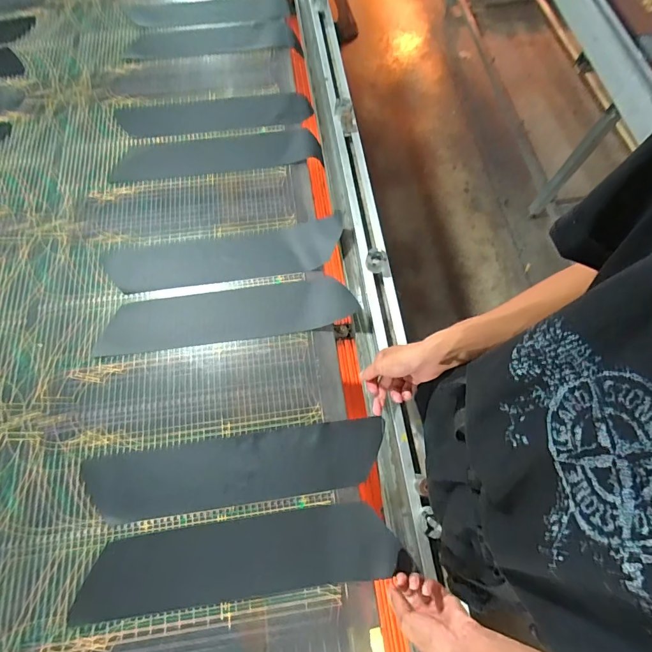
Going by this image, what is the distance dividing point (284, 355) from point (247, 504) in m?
0.245

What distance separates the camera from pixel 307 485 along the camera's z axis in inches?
22.86

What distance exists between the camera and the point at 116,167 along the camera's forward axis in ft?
2.748

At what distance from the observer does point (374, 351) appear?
2.201 feet

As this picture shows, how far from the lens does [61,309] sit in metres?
0.697

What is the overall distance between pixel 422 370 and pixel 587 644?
305mm

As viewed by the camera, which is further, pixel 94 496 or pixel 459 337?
pixel 94 496

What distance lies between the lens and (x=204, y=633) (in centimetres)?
51.8

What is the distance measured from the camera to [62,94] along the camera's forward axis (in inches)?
35.29

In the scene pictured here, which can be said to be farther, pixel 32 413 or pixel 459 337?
pixel 32 413

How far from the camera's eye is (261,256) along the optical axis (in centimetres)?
74.4

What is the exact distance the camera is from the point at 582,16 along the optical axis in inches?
40.44

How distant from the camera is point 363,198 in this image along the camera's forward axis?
75.5 centimetres

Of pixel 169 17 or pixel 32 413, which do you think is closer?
pixel 32 413

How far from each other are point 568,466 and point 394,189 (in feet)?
4.636

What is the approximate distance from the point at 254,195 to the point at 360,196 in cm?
22.4

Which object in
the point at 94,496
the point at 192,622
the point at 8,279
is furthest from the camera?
the point at 8,279

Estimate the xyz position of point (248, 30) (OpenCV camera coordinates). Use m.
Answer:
(-0.205, -0.780, 0.979)

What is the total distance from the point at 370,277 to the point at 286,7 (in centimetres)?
92.4

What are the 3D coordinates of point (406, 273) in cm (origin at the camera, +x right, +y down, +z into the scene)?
(31.8, -20.7, 145.7)

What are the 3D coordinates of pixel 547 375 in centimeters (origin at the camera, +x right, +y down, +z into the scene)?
(17.6, 3.9, 29.5)

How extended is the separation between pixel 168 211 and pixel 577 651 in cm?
86.5

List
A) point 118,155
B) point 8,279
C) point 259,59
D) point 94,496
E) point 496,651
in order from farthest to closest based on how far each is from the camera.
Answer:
point 259,59, point 118,155, point 8,279, point 94,496, point 496,651
